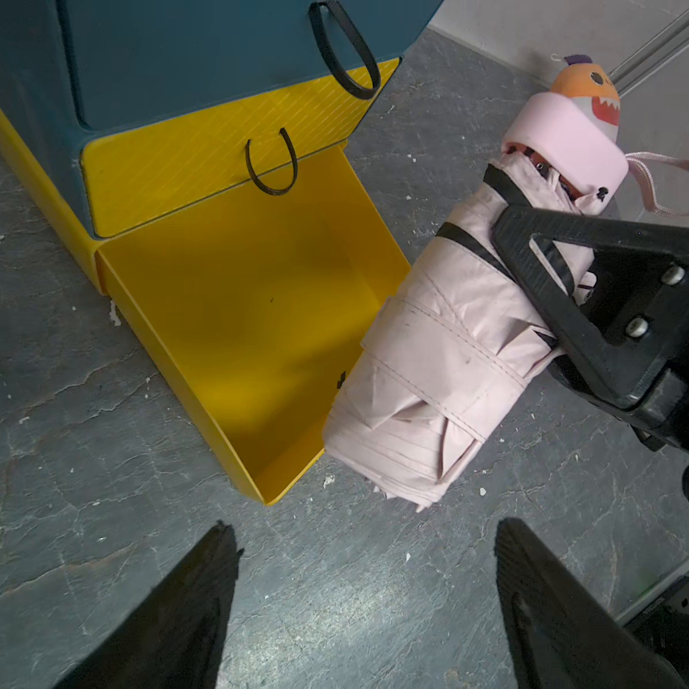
For this image, determine the depth of the yellow drawer near (x=151, y=168).
Answer:
0.166m.
How far is the yellow drawer near (x=151, y=168) from the tool's pointing line, up or down, in the wrist camera image?
Answer:
Up: 0.071m.
Side offset from my fingertips to the bottom drawer near (x=251, y=285)?
Answer:
Left: 0.089m.
Lateral offset direction of the yellow drawer near (x=151, y=168) relative to the TCP: left or right?
Answer:
Left.
From the tips of the fingers, how far forward along the approach axis is the bottom drawer near (x=251, y=285)?
Answer:
0.218m.
